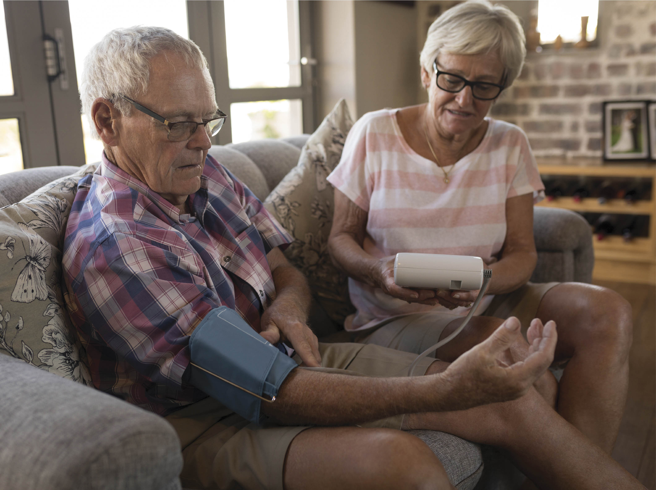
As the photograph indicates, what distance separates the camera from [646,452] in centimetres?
165

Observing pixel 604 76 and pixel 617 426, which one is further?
pixel 604 76

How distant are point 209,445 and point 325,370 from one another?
0.76ft

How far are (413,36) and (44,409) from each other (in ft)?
12.1

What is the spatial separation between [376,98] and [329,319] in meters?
2.21

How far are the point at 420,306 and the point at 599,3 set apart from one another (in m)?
2.99

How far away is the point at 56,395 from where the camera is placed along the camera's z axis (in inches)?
25.4

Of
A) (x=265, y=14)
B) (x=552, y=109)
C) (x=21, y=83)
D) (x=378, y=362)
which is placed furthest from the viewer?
(x=552, y=109)

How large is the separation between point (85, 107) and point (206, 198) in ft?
0.91

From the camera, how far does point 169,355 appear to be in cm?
84

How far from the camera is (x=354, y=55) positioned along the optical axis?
3234 millimetres

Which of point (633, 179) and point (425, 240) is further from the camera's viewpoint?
point (633, 179)

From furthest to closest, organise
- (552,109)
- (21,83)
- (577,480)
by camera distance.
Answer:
(552,109), (21,83), (577,480)

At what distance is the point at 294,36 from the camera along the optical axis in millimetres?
3312

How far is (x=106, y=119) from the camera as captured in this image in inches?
38.2

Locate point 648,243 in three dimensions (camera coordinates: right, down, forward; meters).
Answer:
(1.89, -0.01, 3.21)

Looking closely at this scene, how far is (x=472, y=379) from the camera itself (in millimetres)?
794

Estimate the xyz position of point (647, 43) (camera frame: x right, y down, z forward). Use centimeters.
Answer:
(196, -123, 335)

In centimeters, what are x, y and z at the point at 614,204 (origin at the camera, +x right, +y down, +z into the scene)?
(172, -25, 328)

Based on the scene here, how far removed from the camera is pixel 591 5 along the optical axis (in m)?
3.42

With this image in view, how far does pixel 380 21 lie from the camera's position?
3.45 m

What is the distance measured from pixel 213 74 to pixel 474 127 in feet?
5.86

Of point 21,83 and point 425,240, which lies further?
point 21,83
